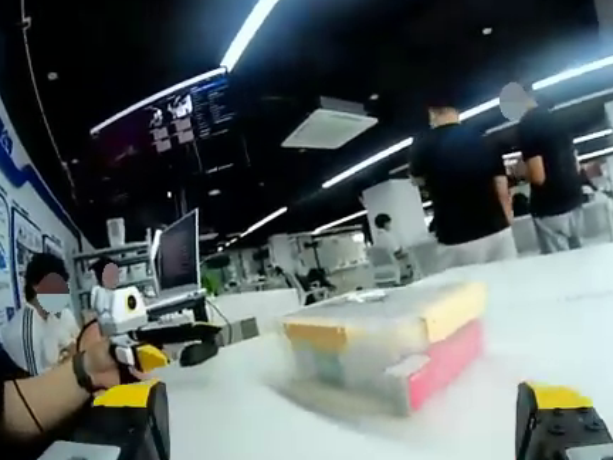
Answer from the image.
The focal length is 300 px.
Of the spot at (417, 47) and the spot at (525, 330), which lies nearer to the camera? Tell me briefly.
The spot at (525, 330) is closer to the camera.
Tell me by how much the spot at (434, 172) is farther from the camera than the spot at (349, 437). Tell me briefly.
It's 117 centimetres deeper.
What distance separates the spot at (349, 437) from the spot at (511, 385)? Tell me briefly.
Straight line: 15 centimetres.
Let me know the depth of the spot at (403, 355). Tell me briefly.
About 24 centimetres from the camera.
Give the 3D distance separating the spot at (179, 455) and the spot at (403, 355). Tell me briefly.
24 centimetres
